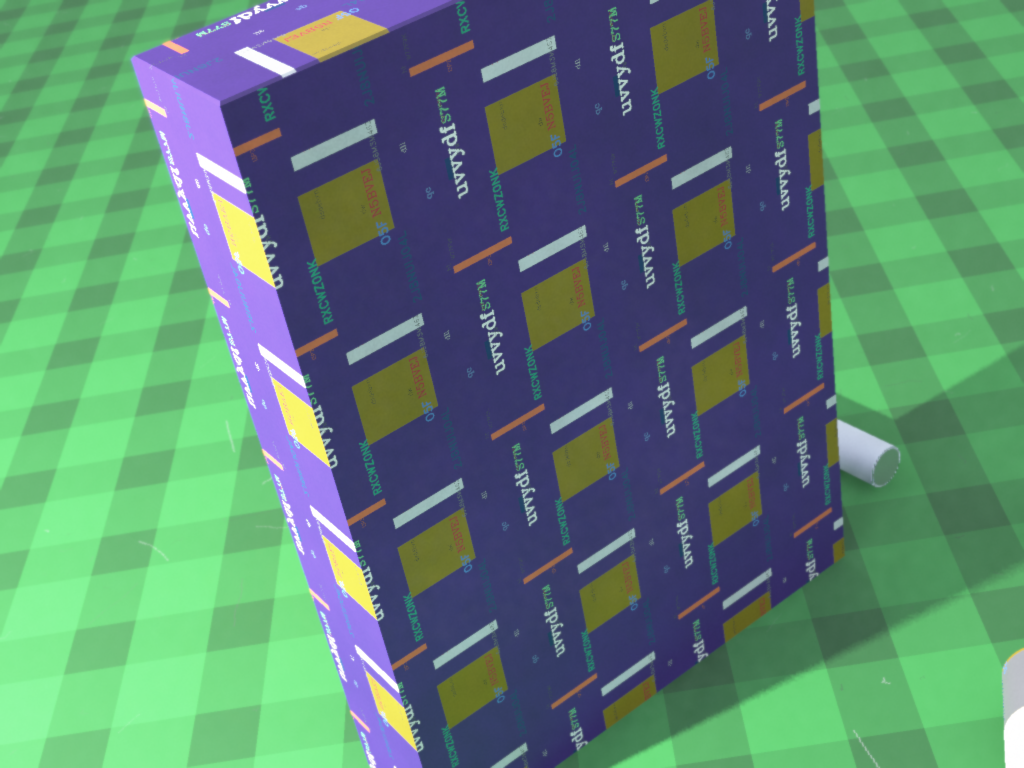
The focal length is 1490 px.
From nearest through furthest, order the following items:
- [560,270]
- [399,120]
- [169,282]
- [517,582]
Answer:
[399,120], [560,270], [517,582], [169,282]

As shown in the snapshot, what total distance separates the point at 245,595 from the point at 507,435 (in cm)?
22.5

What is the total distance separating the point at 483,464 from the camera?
1.461ft

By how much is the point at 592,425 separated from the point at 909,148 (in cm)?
45.1

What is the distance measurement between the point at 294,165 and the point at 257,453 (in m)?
0.36

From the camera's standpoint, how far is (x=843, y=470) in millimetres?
623

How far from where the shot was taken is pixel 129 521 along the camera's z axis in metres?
0.68

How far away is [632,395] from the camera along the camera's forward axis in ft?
1.55

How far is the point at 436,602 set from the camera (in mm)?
456

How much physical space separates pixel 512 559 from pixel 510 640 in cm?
3.1

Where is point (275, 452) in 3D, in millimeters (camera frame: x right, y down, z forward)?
(-71, 21, 447)

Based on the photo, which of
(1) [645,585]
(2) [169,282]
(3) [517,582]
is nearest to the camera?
(3) [517,582]

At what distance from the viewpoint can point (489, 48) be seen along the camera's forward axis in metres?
0.39

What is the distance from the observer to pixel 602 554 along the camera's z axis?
49.5 centimetres

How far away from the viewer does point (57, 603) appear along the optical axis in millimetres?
644

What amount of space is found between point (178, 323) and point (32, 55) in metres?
0.51

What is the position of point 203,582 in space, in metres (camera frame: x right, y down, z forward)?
(-0.133, 0.085, 0.639)

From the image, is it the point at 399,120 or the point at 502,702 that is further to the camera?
the point at 502,702

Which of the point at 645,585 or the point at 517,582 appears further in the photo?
the point at 645,585

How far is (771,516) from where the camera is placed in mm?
545

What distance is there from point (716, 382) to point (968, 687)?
0.14m

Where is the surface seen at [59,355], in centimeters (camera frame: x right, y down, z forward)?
(-24.9, -1.6, 81.7)
